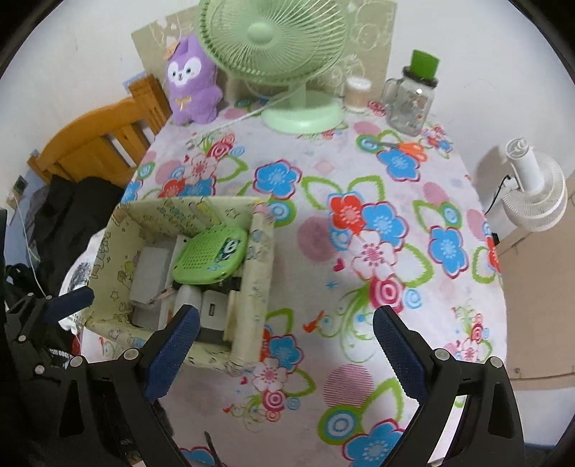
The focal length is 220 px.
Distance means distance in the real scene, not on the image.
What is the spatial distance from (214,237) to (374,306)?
20.2cm

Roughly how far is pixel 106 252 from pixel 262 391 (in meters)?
0.25

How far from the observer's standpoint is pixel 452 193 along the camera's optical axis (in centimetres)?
30.7

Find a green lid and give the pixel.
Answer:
(424, 64)

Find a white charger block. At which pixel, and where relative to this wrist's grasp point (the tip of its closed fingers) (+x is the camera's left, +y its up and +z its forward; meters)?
(212,311), offset (0.075, -0.029, 0.078)

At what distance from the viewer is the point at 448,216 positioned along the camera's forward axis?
0.946 ft

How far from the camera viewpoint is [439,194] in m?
0.31

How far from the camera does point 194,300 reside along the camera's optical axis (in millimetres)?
203

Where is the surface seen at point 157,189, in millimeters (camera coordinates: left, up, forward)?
(240, 106, 355)

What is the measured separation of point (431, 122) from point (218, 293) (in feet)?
1.93

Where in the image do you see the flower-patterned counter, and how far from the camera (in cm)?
(359,187), 32.0 cm

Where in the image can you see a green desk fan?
(277, 40)

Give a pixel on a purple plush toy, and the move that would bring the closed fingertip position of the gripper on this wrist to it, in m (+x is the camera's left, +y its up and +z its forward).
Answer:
(192,84), offset (0.196, 0.374, 0.213)

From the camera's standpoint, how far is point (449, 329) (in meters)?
0.22

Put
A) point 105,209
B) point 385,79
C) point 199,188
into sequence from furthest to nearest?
point 105,209 → point 385,79 → point 199,188

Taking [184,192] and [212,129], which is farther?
[212,129]

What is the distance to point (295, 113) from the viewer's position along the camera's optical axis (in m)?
0.38

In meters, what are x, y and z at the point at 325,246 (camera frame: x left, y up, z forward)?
(-0.051, 0.000, 0.283)

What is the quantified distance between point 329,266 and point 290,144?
236 mm

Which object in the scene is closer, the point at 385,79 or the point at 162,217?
the point at 162,217

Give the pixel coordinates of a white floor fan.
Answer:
[532,194]

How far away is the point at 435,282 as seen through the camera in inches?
9.79

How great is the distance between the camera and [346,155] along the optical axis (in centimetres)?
35.1
